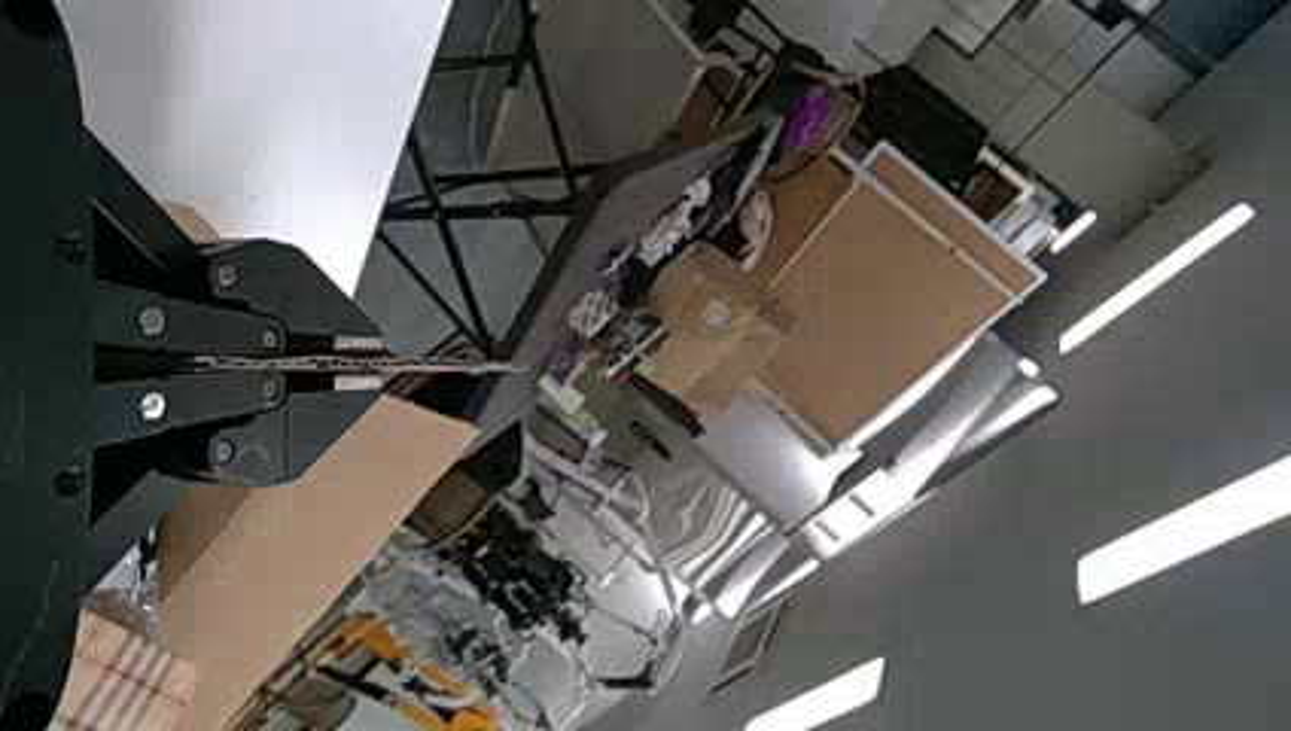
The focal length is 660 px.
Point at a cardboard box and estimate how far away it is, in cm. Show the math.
Location: (729, 324)
Opposite edges: (657, 383), (749, 278)
Span in pixels = sqrt((749 - 657)^2 + (383 - 278)^2) = 140 px
True span: about 36.5 cm
Distance from the camera = focal length * true span / span in pixels = 660 * 36.5 / 140 = 172.1 cm
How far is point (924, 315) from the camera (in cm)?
303.8
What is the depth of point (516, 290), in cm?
321.6
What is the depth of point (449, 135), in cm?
195.8
